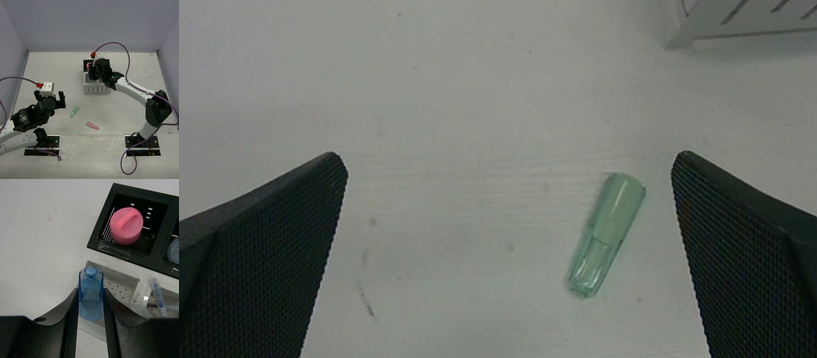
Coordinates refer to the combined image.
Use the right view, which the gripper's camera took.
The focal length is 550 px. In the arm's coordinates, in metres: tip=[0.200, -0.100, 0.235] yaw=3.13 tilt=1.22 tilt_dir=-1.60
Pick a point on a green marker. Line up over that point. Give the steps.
Green marker: pixel (607, 233)
Going straight down, the gripper lands at: (498, 267)
Gap right in the image ~ 0.071 m
Gap up in the image ~ 0.021 m
Image right, in the arm's axes = (cos(yaw), sin(yaw)) = (cos(3.13), sin(3.13)) = (-1.000, 0.012)
Image up, in the arm's axes = (-sin(yaw), cos(yaw)) = (-0.012, -1.000)
Move = gap right * image right + gap up * image up = 0.071 * (-1.000, 0.012) + 0.021 * (-0.012, -1.000) = (-0.071, -0.020) m
Goal = tip + move = (0.200, -0.100) + (-0.071, -0.020) = (0.129, -0.120) m
Length of the move = sqrt((-0.071)**2 + (-0.020)**2) = 0.074 m
Lined up already (within 0.02 m)? 0.074 >= 0.02, so no
